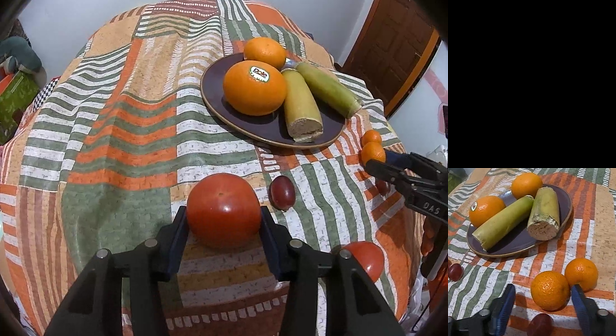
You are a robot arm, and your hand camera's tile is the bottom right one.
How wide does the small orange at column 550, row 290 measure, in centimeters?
3 cm

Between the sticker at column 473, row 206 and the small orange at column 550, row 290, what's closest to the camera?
the small orange

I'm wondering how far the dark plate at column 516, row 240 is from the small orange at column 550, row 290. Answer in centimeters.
10 cm

